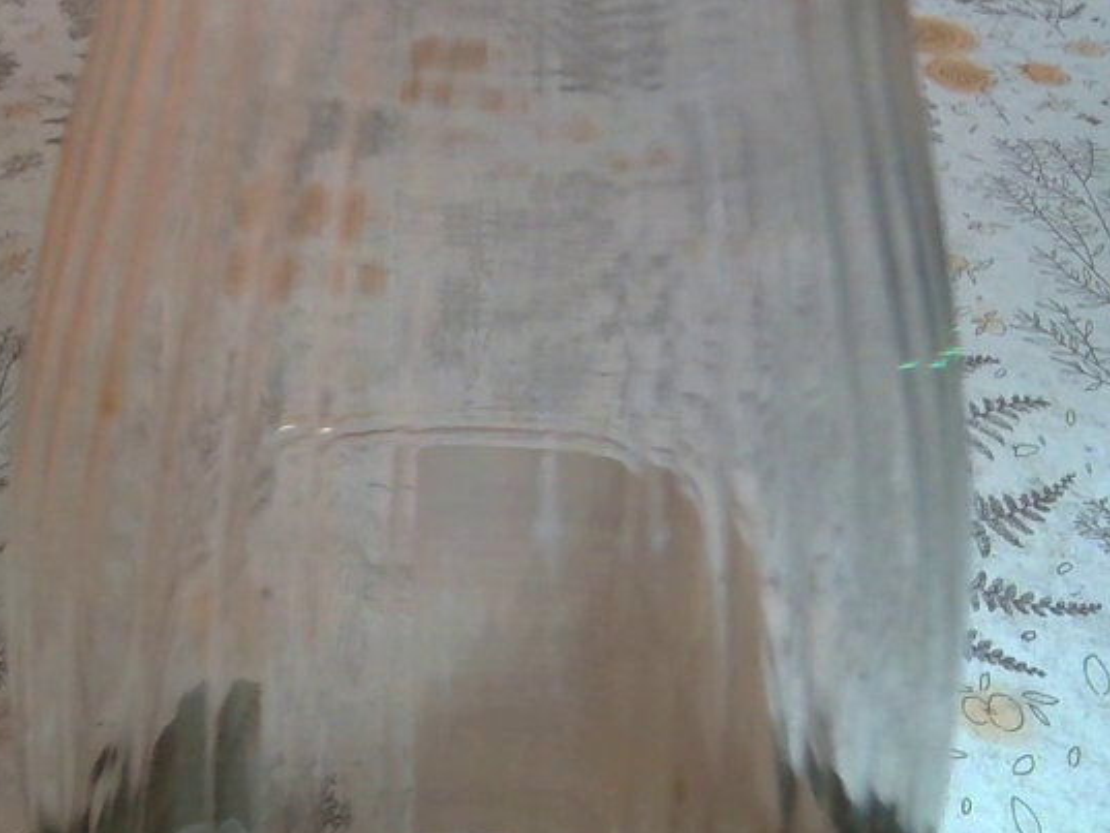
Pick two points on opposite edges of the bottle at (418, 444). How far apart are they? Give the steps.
Actual size: about 28.2 cm
Edge pixels: (17, 444), (962, 444)
Size in pixels = 962 - 17 = 945 px
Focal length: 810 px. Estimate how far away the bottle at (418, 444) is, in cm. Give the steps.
Depth = focal length * actual size / size in pixels = 810 * 28.2 / 945 = 24.2 cm
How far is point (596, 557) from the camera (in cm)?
21.0
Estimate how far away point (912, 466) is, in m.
0.230
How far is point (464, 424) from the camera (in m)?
0.241
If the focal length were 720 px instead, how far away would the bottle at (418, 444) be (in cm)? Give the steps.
Depth = focal length * actual size / size in pixels = 720 * 28.2 / 945 = 21.5 cm
